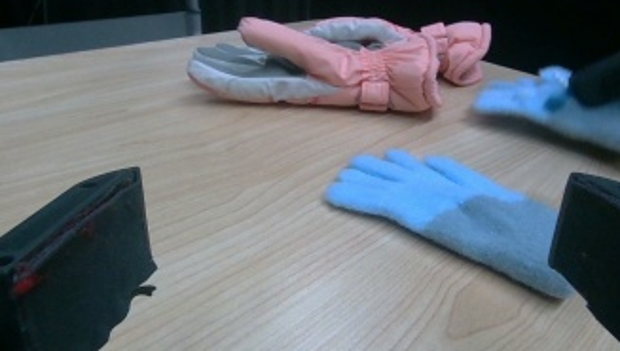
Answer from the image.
Q: Less than 45 centimeters between the lens and pixel x=497, y=162?
A: yes
Q: Determine the distance from pixel x=562, y=16 to pixel x=146, y=126.
A: 62.0 centimeters
Q: Which sits closer to the camera, pixel x=264, y=336 or pixel x=562, y=4, in this frame?
A: pixel x=264, y=336
Q: Say the depth of pixel x=336, y=59.
A: 31.6 centimeters
Q: Tell me the distance between the camera and pixel x=562, y=16.
A: 60.8 centimeters
Q: Seen from the camera, which is farther off, pixel x=146, y=126 or pixel x=450, y=296?
A: pixel x=146, y=126
Q: dist pixel x=450, y=296 to pixel x=336, y=59?
A: 20.4 centimeters
